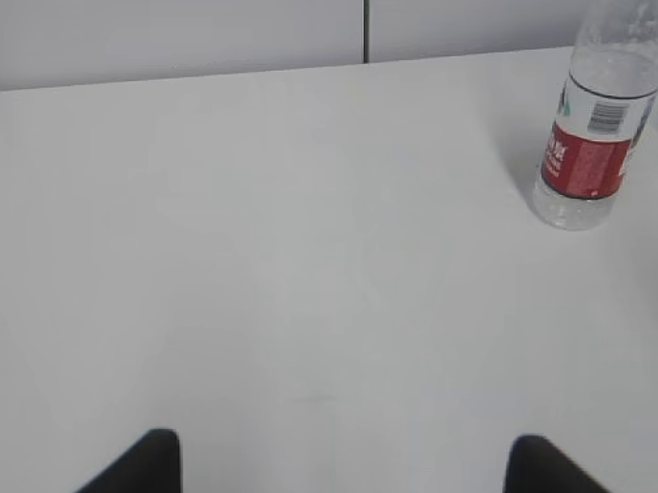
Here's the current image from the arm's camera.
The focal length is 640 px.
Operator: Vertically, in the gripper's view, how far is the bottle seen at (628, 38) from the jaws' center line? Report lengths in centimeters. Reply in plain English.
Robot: The TCP, moving up or down in the tool frame to center on the bottle, needs to go 7.5 cm up.
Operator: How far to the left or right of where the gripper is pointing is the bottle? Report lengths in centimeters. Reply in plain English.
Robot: The lateral move that lines the hand up with the bottle is 17.5 cm right.
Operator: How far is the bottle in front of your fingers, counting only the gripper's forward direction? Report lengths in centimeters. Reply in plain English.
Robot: Depth-wise, along the approach, the bottle lies in front of the fingers by 32.7 cm.
